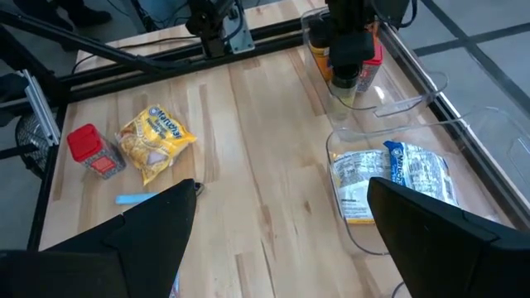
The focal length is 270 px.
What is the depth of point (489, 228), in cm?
6.8
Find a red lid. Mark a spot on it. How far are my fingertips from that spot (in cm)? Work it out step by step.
Where the fingertips would meet: at (289, 193), depth ≈ 10.9 cm
Red lid: at (84, 139), depth ≈ 44.2 cm
Ahead = object depth − fingertip depth = 44.2 − 10.9 = 33.3 cm
Right of the fingertips ≈ -30.6 cm
Down from the fingertips ≈ -3.2 cm
Total distance = √(ahead² + right² + down²) = √(33.3² + (-30.6)² + (-3.2)²) = 45.3 cm
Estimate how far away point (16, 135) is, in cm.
103.8
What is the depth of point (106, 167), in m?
0.472
